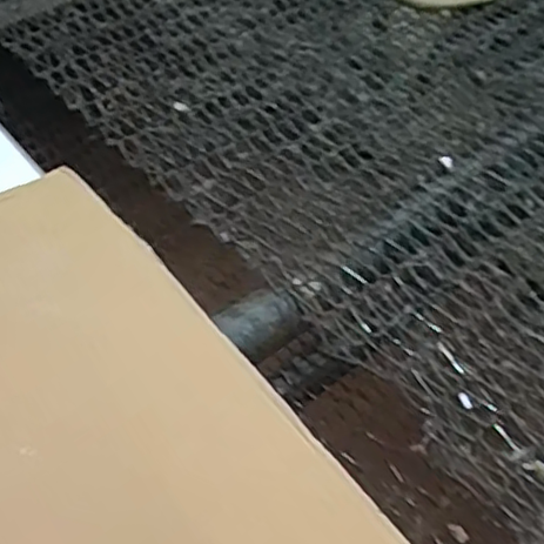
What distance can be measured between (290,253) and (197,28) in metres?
0.31

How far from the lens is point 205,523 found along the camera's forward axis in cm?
43.8

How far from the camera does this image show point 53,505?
41.9cm

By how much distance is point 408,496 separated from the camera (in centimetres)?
65.6

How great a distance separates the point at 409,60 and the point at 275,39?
134 millimetres

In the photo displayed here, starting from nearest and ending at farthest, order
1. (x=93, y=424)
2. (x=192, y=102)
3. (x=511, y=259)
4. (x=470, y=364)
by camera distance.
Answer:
(x=93, y=424)
(x=470, y=364)
(x=511, y=259)
(x=192, y=102)

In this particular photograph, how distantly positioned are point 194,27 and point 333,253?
12.84 inches

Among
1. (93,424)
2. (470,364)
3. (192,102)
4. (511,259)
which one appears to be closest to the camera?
(93,424)

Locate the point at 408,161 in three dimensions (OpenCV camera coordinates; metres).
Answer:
(0.114, -0.094, 0.645)

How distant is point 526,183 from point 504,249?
78mm

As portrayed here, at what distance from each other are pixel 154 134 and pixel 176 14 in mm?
191

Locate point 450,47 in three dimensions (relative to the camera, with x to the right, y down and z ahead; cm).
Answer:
(17.3, -22.2, 75.4)

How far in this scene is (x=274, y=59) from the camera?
733mm

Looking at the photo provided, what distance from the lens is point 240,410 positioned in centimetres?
46.2

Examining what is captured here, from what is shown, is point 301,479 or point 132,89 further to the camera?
point 132,89

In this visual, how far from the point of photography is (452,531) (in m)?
0.65

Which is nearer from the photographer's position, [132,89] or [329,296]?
[329,296]

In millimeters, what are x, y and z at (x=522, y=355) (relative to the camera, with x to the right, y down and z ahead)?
(175, 60, 549)

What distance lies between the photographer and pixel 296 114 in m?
0.68

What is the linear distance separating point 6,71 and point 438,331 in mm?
641

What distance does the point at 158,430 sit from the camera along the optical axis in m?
0.45

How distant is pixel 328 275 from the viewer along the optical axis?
563 mm
